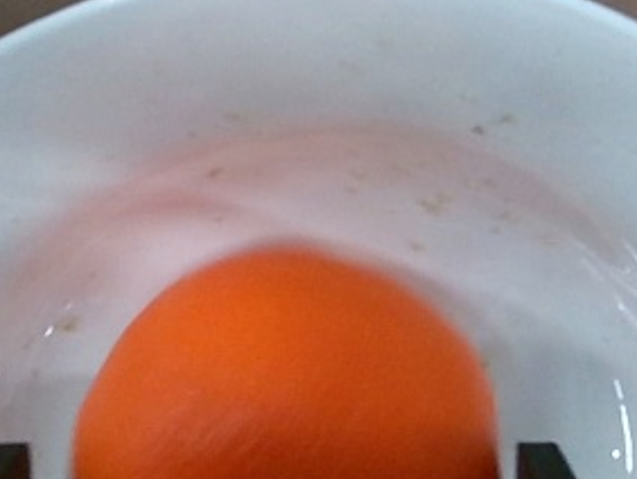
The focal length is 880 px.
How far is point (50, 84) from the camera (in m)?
0.14
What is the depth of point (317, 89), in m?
0.15
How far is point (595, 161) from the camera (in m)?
0.15
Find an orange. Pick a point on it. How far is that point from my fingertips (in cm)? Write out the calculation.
Where the fingertips would meet: pixel (275, 467), depth ~ 16.4 cm
Orange: pixel (281, 434), depth ~ 12.9 cm
Forward = object depth - fingertip depth = 12.9 - 16.4 = -3.5 cm
Right of the fingertips ~ 0.3 cm
Down from the fingertips ~ -1.8 cm
Straight-line distance = sqrt(forward**2 + right**2 + down**2) = sqrt((-3.5)**2 + 0.3**2 + (-1.8)**2) = 3.9 cm
